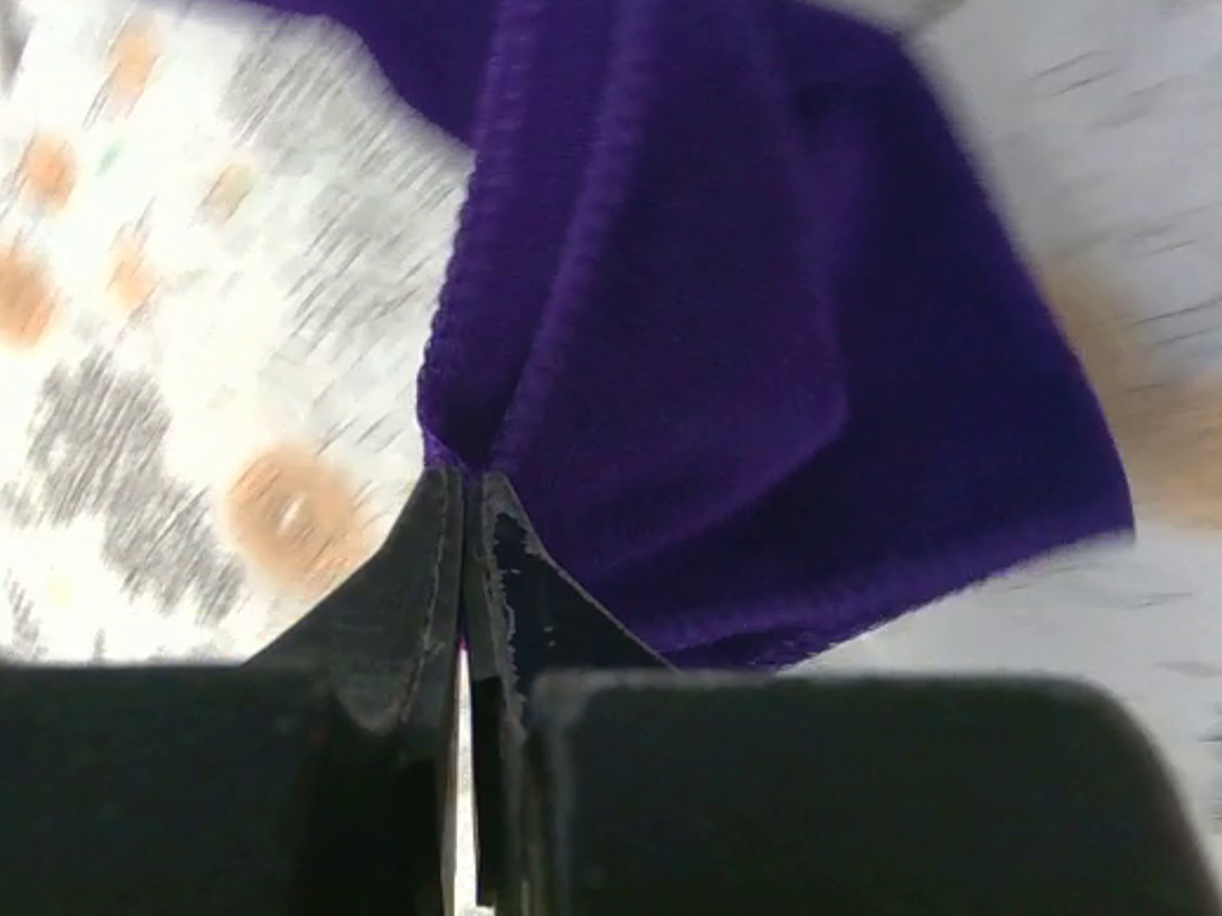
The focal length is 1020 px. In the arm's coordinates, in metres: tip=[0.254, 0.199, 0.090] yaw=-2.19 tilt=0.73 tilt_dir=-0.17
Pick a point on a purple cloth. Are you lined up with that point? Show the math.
Purple cloth: at (752, 368)
Spot straight below the gripper: (614, 353)
Gap right in the image: about 0.033 m
Gap up in the image: about 0.005 m
Image right, in the arm's axes = (cos(yaw), sin(yaw)) = (cos(-2.19), sin(-2.19)) = (-0.580, -0.814)
Image up, in the arm's axes = (-sin(yaw), cos(yaw)) = (0.814, -0.580)
Move = gap right * image right + gap up * image up = 0.033 * (-0.580, -0.814) + 0.005 * (0.814, -0.580) = (-0.015, -0.030) m
Target = tip + move = (0.254, 0.199) + (-0.015, -0.030) = (0.239, 0.169) m
Distance to move = sqrt((-0.015)^2 + (-0.030)^2) = 0.034 m
Lined up (within 0.02 m)? 0.034 >= 0.02, so no
